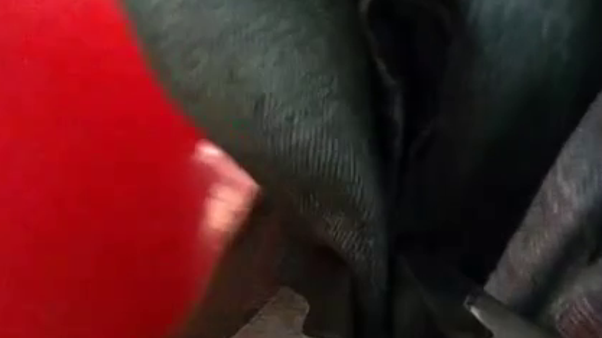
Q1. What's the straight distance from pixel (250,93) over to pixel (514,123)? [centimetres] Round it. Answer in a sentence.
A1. The distance from pixel (250,93) to pixel (514,123) is 5 cm.

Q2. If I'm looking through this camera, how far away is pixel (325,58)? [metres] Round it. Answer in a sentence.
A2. The z-distance from the camera to pixel (325,58) is 0.09 m.

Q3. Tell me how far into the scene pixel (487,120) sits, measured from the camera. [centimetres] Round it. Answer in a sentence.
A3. Along the camera's viewing axis, pixel (487,120) is 9 cm out.

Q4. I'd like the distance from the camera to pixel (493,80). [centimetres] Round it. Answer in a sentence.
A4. The distance from the camera to pixel (493,80) is 9 cm.

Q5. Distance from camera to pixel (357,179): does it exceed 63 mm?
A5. Yes

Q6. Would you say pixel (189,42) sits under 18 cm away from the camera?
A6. Yes

